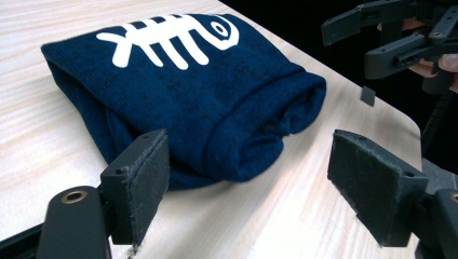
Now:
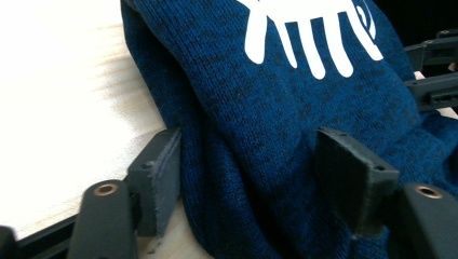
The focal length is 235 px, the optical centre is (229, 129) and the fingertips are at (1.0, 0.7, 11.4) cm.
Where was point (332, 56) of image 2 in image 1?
[191, 55]
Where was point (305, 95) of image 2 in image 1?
[173, 78]
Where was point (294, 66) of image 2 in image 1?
[160, 65]
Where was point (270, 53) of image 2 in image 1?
[134, 61]
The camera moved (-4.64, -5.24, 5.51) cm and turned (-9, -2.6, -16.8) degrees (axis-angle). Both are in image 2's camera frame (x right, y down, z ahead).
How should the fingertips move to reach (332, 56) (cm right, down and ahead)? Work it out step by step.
Same point in image 1: (191, 55)
Lens distortion: small
With the camera's turn undone = (191, 55) rotated by (9, 2.6, 16.8) degrees = (230, 6)
Disparity in x = 230 - 332 = -102 px
Pixels from centre = 230 - 229 = 1 px
Depth = (focal length * move right - pixels from centre * move ahead) / disparity = (235 * (-4.64) - 1 * 5.51) / (-102) = (-1090.4 - 5.51) / (-102) = -1095.91 / (-102) = 10.7 cm
Right of the camera = (x - centre x) * depth / focal length = (332 - 229) * 10.7 / 235 = 4.7 cm
Down from the camera = (y - centre y) * depth / focal length = (56 - 129) * 10.7 / 235 = -3.3 cm
From the fingertips = (right, down, depth) - fingertips = (4.7, -3.3, 10.7) - (1.0, 0.7, 11.4) = (3.7, -4.0, -0.7) cm
Between the fingers? no
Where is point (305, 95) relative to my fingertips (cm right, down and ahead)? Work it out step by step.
Same point in image 1: (173, 78)
Lens distortion: small
With the camera's turn undone = (173, 78) rotated by (9, 2.6, 16.8) degrees = (205, 25)
Disparity in x = 205 - 305 = -100 px
Pixels from centre = 205 - 229 = -24 px
Depth = (focal length * move right - pixels from centre * move ahead) / disparity = (235 * (-4.64) - (-24) * 5.51) / (-100) = (-1090.4 - (-132.24)) / (-100) = -958.16 / (-100) = 9.6 cm
Right of the camera = (x - centre x) * depth / focal length = (305 - 229) * 9.6 / 235 = 3.1 cm
Down from the camera = (y - centre y) * depth / focal length = (95 - 129) * 9.6 / 235 = -1.4 cm
From the fingertips = (right, down, depth) - fingertips = (3.1, -1.4, 9.6) - (1.0, 0.7, 11.4) = (2.1, -2.1, -1.8) cm
Between the fingers? no
